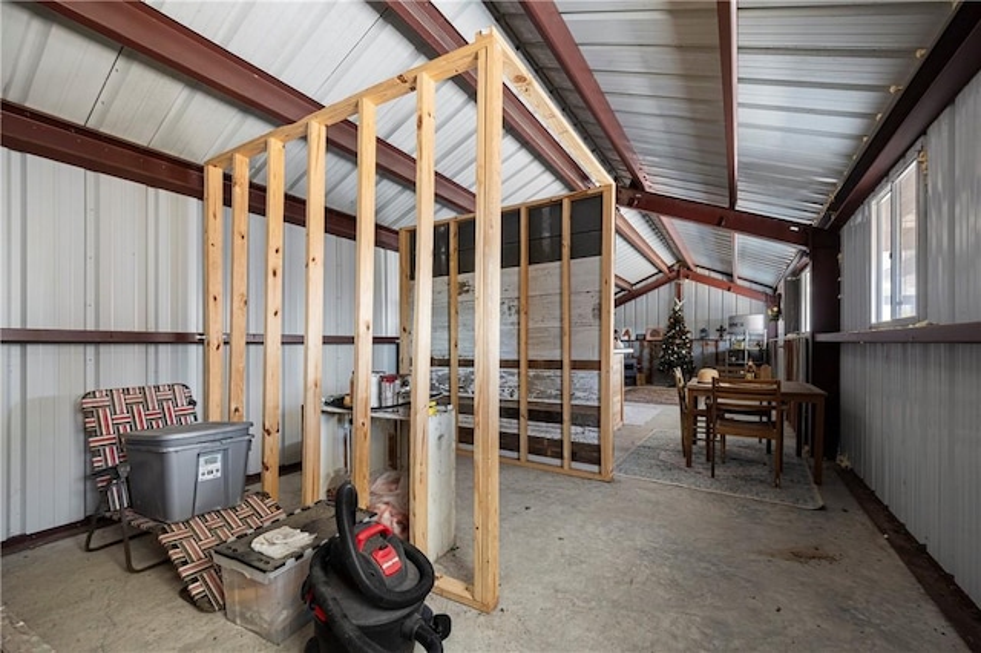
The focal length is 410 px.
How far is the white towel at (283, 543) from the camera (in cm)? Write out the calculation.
Edge pixels: (256, 552), (307, 531)
Actual size ≈ 23.5 cm
Size in pixels = √((307 - 256)² + (552 - 531)²) = 55 px
Distance = focal length · actual size / size in pixels = 410 · 23.5 / 55 = 175.2 cm
